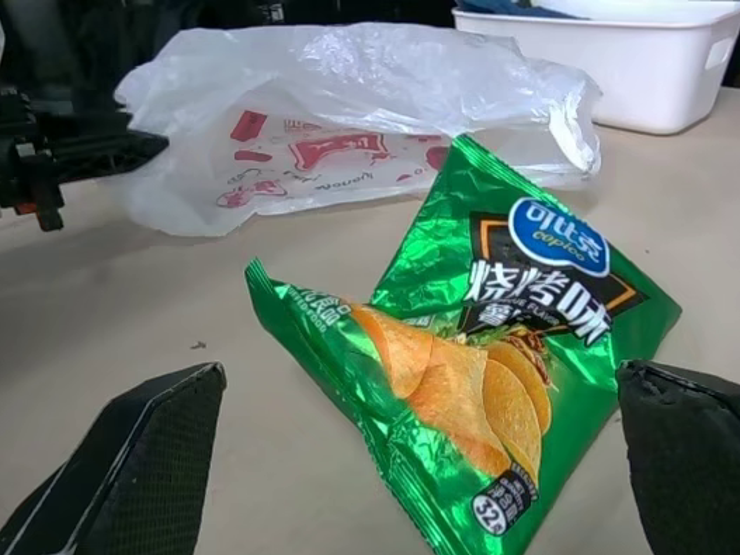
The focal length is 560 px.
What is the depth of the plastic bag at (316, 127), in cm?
34.9
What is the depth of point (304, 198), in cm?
41.2
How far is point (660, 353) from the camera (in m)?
0.25
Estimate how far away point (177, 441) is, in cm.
8.0
